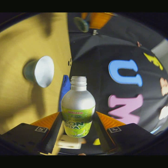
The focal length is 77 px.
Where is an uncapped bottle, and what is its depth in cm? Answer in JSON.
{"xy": [78, 105], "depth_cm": 11.3}
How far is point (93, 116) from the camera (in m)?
0.137
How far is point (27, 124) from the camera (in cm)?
7.7
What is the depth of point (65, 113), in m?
0.125
